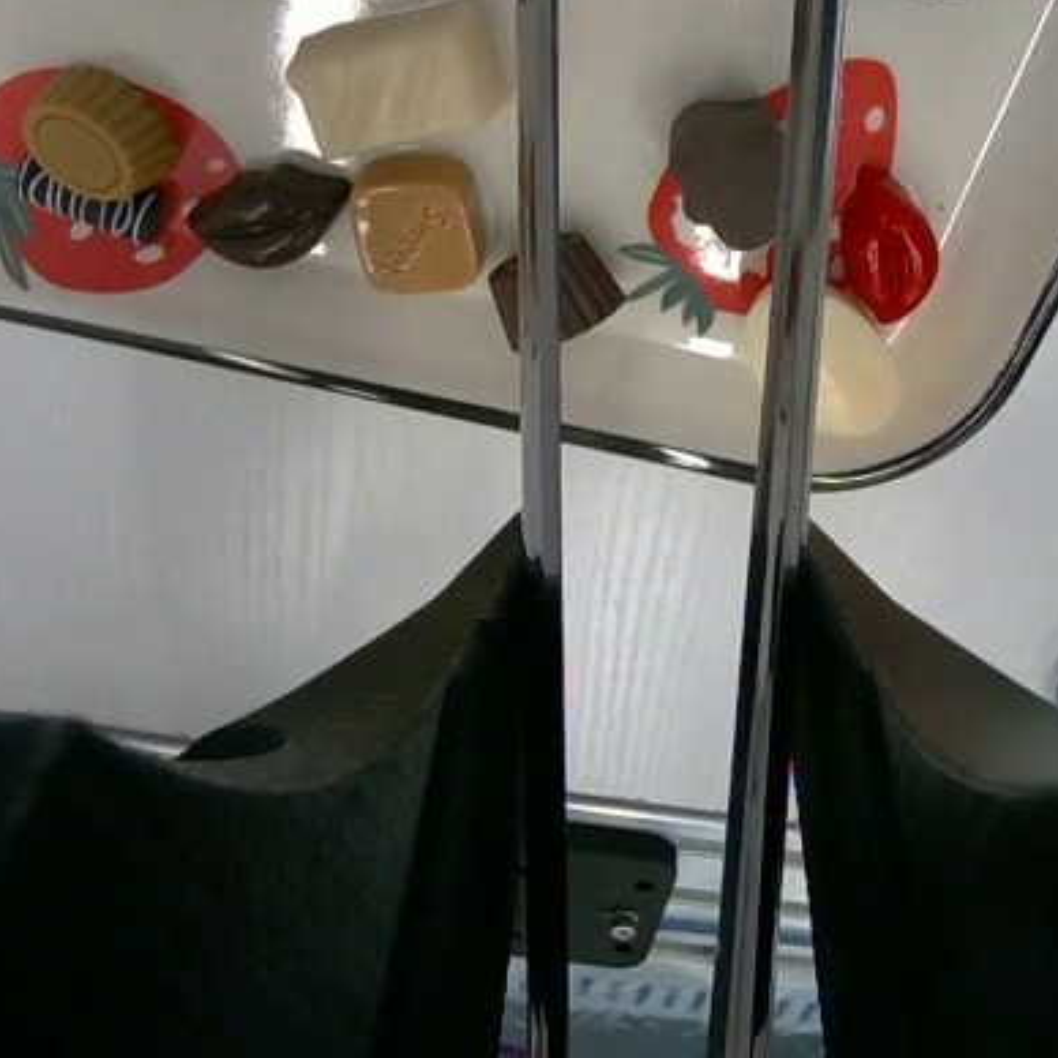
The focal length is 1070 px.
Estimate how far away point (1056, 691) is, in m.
0.309
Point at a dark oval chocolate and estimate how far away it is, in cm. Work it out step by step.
Pixel: (265, 219)
Edge pixels: (217, 252), (333, 175)
Span in pixels = √((333 − 217)² + (252 − 175)²) = 139 px
Actual span ≈ 2.8 cm
Distance = focal length × actual span / span in pixels = 1070 × 2.8 / 139 = 21.6 cm
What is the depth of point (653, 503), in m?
0.268
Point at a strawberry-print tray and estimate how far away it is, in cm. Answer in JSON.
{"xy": [1013, 96], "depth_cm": 20.5}
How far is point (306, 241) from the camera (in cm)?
21.4
